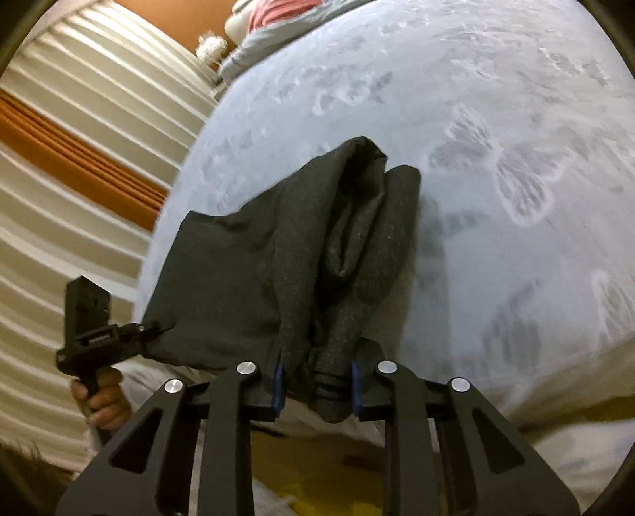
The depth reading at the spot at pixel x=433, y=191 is 16.5 centimeters.
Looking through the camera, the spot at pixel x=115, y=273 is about 102.0 centimeters away.
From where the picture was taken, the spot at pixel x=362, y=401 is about 6.9 centimeters away.
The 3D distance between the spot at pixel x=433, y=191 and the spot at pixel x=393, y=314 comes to 9.6 centimeters.
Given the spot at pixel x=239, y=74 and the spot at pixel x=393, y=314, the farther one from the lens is the spot at pixel x=239, y=74.
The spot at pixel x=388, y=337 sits 14.7 centimeters from the camera.
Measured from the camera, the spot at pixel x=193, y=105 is 147.9 centimeters away.
